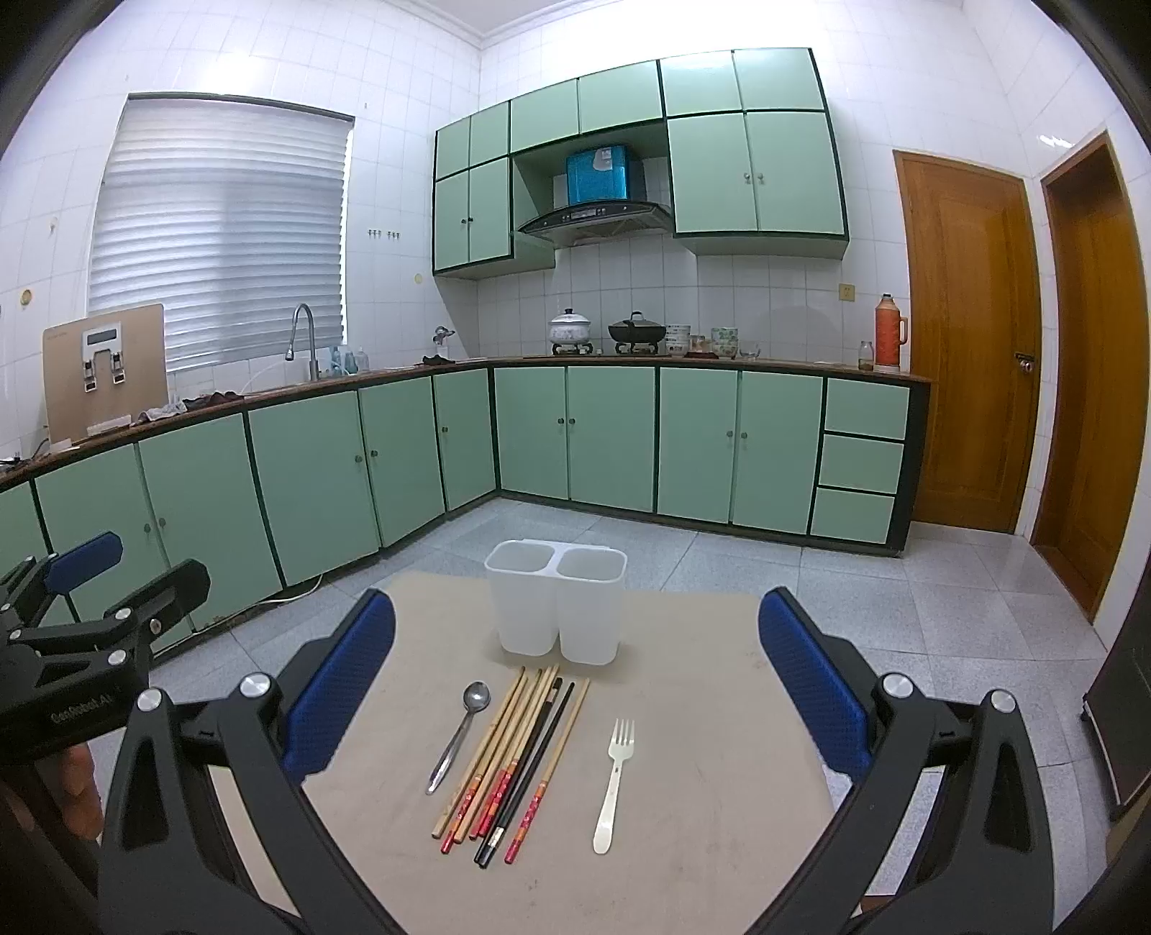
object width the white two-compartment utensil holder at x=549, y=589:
14 centimetres.
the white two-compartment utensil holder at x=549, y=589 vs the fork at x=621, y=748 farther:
The white two-compartment utensil holder.
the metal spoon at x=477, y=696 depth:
42 centimetres.
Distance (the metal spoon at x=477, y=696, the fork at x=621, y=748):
16 centimetres.
